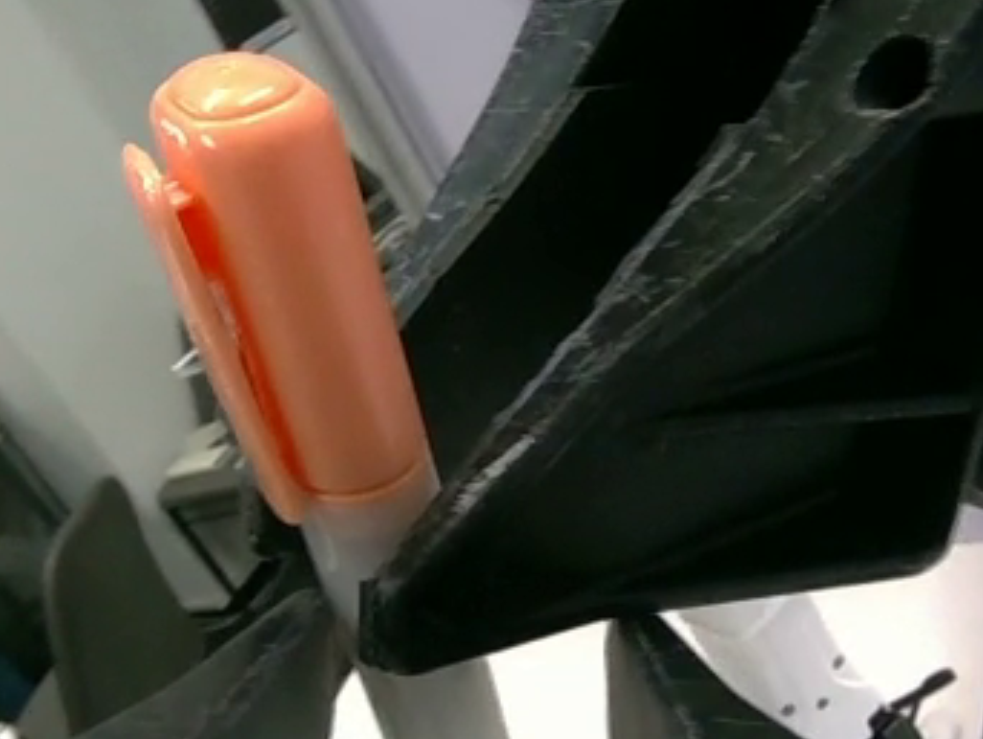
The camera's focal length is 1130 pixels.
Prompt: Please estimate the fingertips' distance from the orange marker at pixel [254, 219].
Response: 2.6 inches.

